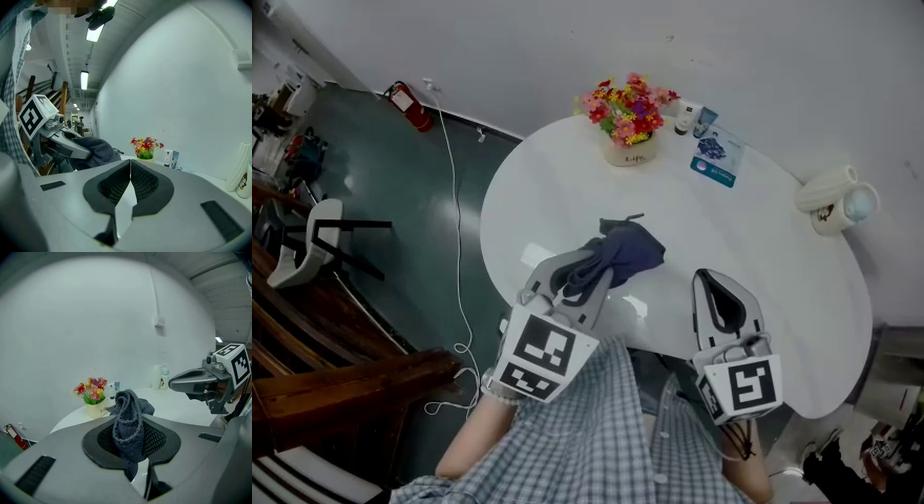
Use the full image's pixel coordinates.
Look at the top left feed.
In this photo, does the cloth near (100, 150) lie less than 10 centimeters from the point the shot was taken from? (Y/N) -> N.
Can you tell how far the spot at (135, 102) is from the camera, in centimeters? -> 76 centimeters.
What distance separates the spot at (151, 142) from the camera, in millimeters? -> 368 millimeters.
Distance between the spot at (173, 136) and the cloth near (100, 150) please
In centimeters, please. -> 44 centimeters.
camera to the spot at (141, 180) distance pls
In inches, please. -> 3 inches.
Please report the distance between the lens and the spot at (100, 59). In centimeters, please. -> 154 centimeters.
